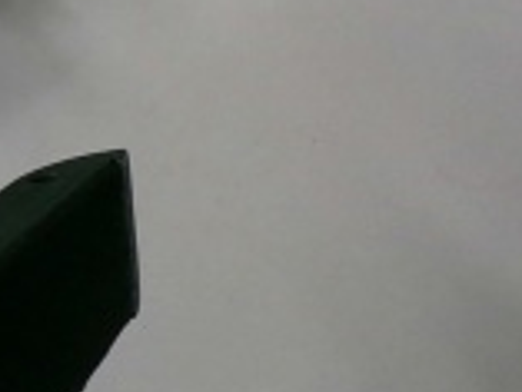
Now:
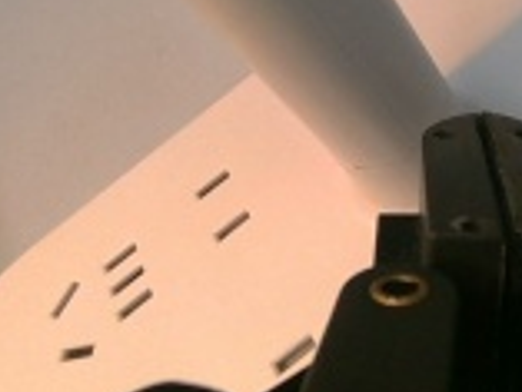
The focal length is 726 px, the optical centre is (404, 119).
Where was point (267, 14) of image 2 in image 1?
out of view
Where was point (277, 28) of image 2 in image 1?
out of view
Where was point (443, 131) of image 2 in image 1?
out of view
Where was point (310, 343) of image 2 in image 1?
out of view
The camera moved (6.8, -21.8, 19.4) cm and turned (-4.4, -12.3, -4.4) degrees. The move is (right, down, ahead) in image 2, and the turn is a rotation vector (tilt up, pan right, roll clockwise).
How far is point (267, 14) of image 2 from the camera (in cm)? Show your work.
Same point in image 1: out of view, so can't triangulate
Depth ≈ 8.7 cm
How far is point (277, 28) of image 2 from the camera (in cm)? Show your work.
Same point in image 1: out of view, so can't triangulate
Depth ≈ 8.9 cm
